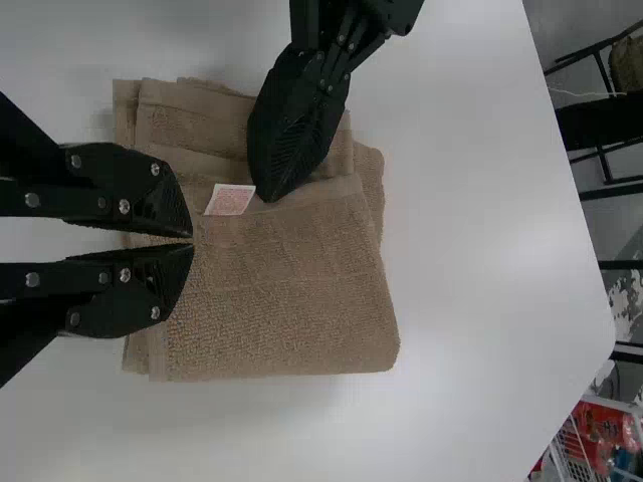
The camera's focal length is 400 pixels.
The spot at pixel x=383, y=330 lies at roughly eleven inches from the camera.
Comparing the spot at pixel x=529, y=55 and the spot at pixel x=356, y=399, the more distant object is the spot at pixel x=529, y=55.
From the look of it, the spot at pixel x=17, y=424 is eight inches from the camera.
The straight-line distance between the spot at pixel x=529, y=55 and the spot at pixel x=226, y=89 is eighteen inches.
The z-distance from the camera to the spot at pixel x=226, y=89 is eleven inches.
The distance separating the spot at pixel x=383, y=330 and the spot at pixel x=356, y=399 is roughly three inches.
